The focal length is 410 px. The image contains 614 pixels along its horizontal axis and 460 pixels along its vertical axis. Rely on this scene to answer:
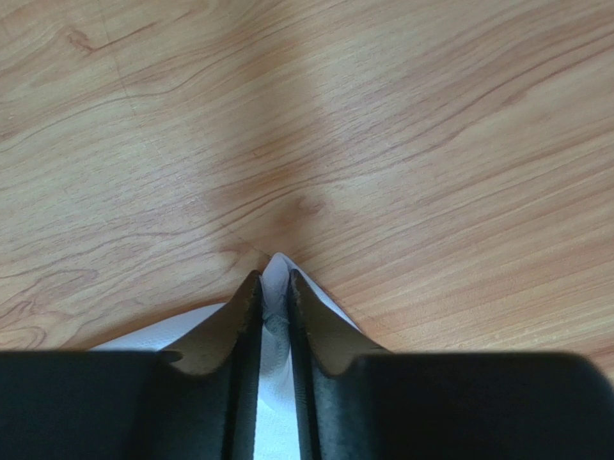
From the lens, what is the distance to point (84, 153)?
12.5 centimetres

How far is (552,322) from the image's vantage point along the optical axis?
0.173m

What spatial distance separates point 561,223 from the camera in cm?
15.2

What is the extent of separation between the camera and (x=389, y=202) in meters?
0.142

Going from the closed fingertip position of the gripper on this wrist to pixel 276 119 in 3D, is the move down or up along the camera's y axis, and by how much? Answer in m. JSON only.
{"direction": "up", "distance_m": 0.050}

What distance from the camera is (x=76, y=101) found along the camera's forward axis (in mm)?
118

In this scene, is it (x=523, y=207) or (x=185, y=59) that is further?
(x=523, y=207)

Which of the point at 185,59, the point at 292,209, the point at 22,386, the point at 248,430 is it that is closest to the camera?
the point at 22,386

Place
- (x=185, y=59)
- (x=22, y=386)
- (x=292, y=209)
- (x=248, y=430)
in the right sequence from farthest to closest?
(x=292, y=209), (x=185, y=59), (x=248, y=430), (x=22, y=386)

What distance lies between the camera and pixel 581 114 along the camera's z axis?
13.4 centimetres

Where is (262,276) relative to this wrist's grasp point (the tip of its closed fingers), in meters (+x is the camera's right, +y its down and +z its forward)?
(-0.005, 0.000, -0.002)

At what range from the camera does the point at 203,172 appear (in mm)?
131

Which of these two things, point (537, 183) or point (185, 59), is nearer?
point (185, 59)

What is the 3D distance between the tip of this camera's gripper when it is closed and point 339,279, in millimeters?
24

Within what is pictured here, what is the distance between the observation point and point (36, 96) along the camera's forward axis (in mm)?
116

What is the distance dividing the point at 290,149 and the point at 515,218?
0.083 meters

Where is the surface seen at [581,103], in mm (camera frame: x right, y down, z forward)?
(85, -39, 132)

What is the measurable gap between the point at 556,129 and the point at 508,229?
3.6cm

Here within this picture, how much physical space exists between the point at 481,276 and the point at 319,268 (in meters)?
0.062

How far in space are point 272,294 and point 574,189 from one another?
0.358 feet

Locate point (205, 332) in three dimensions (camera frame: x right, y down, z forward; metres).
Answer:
(-0.022, 0.023, 0.089)

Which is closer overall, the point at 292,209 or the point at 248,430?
the point at 248,430

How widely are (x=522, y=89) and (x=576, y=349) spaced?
0.117 meters

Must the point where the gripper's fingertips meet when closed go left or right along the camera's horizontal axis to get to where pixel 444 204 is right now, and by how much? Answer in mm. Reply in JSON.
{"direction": "right", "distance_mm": 58}

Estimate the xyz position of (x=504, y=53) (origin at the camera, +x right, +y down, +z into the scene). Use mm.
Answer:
(57, -52, 124)

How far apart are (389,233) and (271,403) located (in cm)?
9.0

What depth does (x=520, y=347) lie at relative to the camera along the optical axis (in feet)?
0.582
